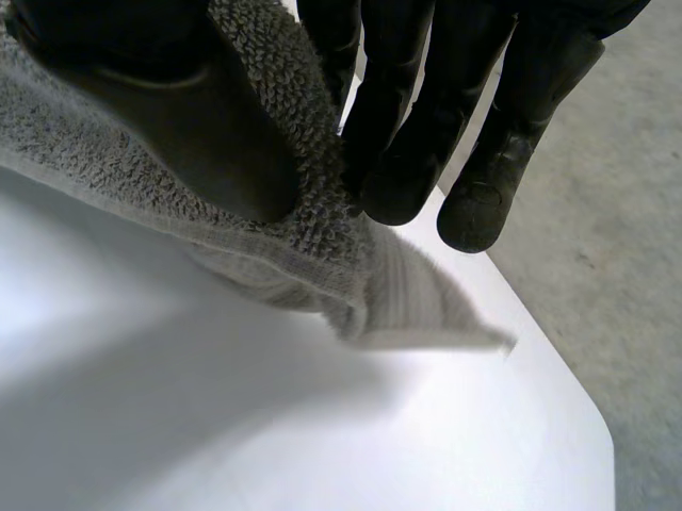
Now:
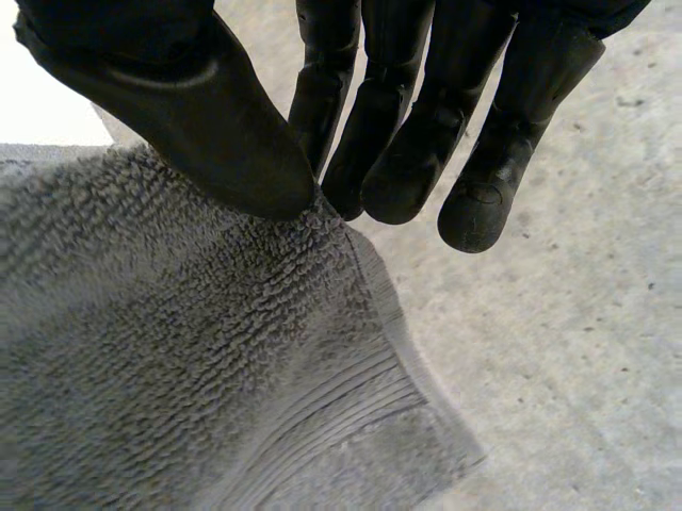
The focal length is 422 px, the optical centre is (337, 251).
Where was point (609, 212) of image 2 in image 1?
out of view
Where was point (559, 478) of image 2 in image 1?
out of view
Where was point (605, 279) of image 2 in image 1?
out of view
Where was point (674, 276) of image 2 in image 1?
out of view
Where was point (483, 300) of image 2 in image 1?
[653, 59]
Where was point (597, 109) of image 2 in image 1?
out of view
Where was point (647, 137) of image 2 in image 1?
out of view
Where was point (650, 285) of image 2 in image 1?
out of view
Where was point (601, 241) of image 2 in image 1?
out of view
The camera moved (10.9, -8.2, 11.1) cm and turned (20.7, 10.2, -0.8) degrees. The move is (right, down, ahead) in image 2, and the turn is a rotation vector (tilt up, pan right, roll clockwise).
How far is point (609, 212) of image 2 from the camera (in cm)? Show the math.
In image 1: out of view, so can't triangulate
Depth ≈ 45.2 cm
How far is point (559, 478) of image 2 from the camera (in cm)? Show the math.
In image 1: out of view, so can't triangulate
Depth ≈ 44.5 cm
